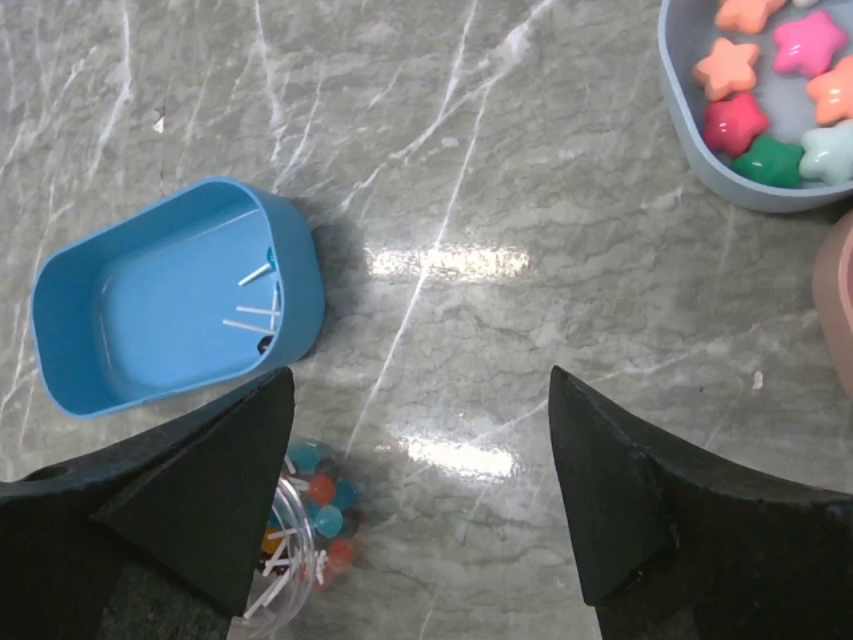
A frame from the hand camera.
Query: How far must the arm move sideways so the gripper is aligned with the bowl seen at (688, 32) in cm?
Result: right by 10.3 cm
Query: Tell me which way, left or right, the TCP should go for the blue tub seen at (131, 303).
Result: left
